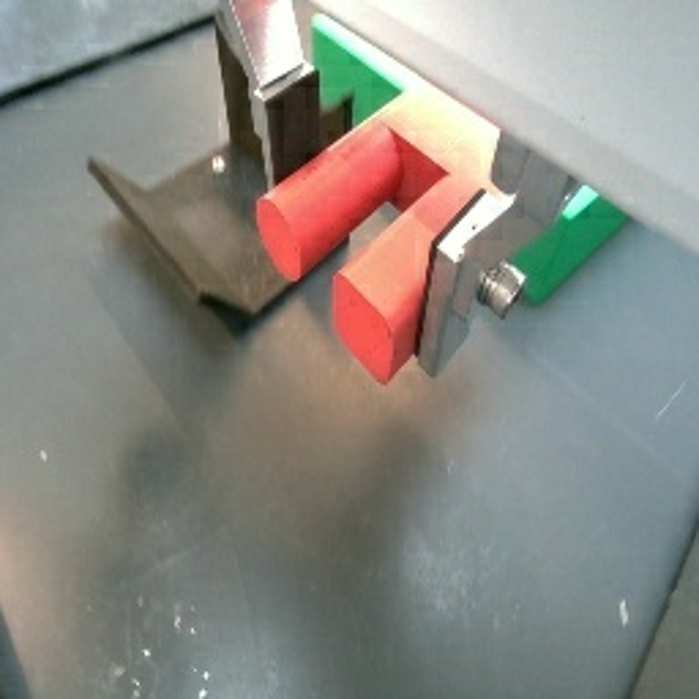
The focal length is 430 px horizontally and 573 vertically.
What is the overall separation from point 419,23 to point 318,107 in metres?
0.08

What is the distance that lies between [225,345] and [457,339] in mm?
142

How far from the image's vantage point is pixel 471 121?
0.536 ft

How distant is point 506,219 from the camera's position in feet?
0.34

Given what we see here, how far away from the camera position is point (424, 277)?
0.13 meters

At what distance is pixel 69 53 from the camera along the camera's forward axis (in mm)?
370

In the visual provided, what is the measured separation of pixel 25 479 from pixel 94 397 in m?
0.04

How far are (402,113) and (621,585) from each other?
17.0 cm

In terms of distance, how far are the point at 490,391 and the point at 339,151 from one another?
0.12 meters

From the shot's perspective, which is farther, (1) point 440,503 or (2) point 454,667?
(1) point 440,503

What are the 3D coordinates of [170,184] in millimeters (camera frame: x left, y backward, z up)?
(117, -291, 85)

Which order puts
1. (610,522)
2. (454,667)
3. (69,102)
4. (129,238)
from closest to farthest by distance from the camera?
(454,667)
(610,522)
(129,238)
(69,102)

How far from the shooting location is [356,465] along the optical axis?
0.655 feet

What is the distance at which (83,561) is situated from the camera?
0.575ft

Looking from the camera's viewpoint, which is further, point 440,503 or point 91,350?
point 91,350

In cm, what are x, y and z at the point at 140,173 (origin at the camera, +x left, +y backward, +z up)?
(14.7, -30.9, 9.6)

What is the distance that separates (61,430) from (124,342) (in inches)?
1.78

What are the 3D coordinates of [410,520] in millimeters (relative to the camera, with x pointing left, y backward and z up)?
(-30, -187, -56)

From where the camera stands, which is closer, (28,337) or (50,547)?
(50,547)

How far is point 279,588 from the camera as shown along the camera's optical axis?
172 millimetres

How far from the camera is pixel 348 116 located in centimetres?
22.5

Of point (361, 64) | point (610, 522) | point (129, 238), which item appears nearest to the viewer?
point (610, 522)

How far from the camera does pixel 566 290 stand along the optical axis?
259 millimetres
